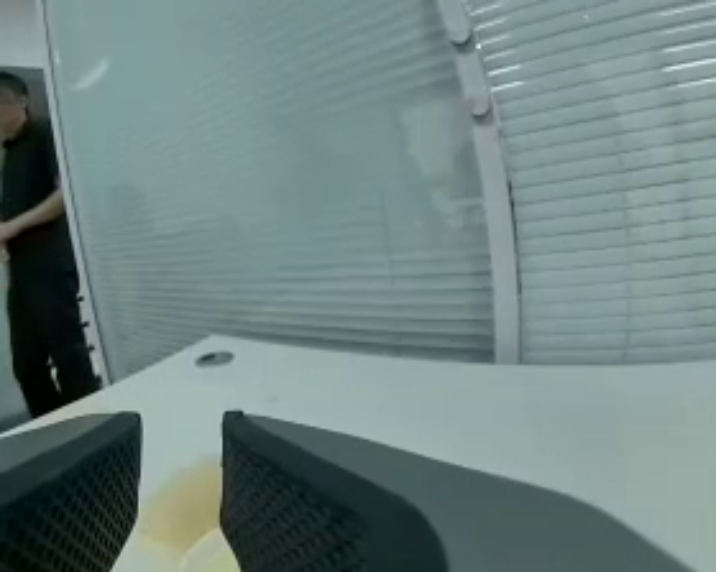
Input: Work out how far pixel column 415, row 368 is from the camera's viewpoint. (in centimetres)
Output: 54.9 centimetres, roughly.
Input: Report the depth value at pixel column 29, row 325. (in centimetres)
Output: I'd estimate 115.1 centimetres.
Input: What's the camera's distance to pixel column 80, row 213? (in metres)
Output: That's 0.903 metres.
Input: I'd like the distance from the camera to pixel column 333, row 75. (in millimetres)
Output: The depth is 551 millimetres.
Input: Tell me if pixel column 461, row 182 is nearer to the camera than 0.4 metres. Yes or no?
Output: no
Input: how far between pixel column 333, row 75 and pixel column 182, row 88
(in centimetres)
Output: About 33.1 centimetres apart.
